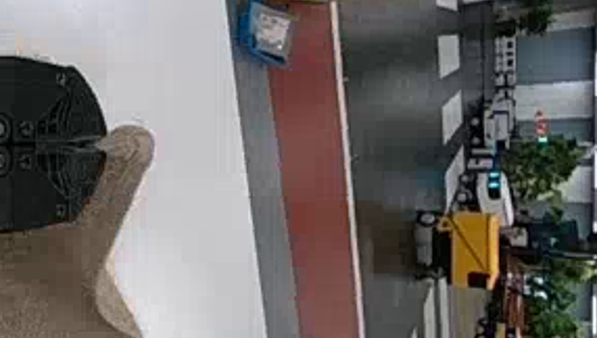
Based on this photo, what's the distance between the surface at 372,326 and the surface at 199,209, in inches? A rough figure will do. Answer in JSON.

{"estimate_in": 133}

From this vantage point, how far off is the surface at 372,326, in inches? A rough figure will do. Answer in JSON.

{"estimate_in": 137}

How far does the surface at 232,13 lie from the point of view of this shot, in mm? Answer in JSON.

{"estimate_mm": 1764}

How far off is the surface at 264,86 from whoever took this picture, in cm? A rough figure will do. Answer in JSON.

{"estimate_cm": 201}

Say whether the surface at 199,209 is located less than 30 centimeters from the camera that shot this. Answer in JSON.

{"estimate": false}

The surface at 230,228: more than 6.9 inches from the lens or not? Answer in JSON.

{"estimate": true}

